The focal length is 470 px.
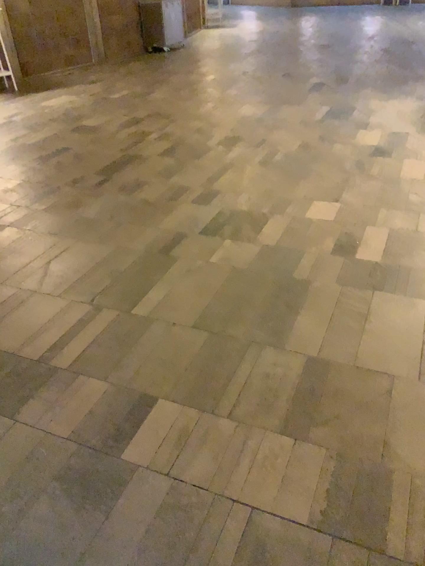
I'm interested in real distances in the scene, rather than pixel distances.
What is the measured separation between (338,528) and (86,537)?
0.77 meters

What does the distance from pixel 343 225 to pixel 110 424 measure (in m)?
2.01

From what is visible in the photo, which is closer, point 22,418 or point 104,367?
point 22,418

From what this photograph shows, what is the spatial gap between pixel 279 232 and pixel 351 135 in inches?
82.3

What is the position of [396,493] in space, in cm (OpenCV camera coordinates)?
(59, 69, 151)

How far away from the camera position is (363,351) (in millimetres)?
2090

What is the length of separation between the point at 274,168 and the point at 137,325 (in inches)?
89.5

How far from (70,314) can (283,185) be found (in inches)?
80.6

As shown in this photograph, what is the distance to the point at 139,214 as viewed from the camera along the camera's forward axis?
3.43 meters

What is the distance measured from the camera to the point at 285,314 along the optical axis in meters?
2.34

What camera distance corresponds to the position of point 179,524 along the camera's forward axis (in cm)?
147

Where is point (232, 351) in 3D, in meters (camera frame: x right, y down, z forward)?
(0.09, 0.34, 2.14)

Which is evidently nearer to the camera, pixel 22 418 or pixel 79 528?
pixel 79 528

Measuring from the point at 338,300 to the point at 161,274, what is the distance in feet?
3.27

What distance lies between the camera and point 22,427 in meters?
1.84

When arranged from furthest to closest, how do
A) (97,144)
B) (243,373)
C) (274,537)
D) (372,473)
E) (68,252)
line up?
(97,144), (68,252), (243,373), (372,473), (274,537)

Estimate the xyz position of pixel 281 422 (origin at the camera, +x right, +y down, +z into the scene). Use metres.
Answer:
(0.26, 0.55, 1.79)

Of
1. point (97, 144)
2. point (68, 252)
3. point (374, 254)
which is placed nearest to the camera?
point (374, 254)

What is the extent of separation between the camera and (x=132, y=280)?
8.82ft

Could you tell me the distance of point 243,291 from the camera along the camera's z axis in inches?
99.5

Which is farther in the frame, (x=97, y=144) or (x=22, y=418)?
(x=97, y=144)

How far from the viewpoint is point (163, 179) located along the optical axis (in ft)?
13.1

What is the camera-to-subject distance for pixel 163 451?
1.70m
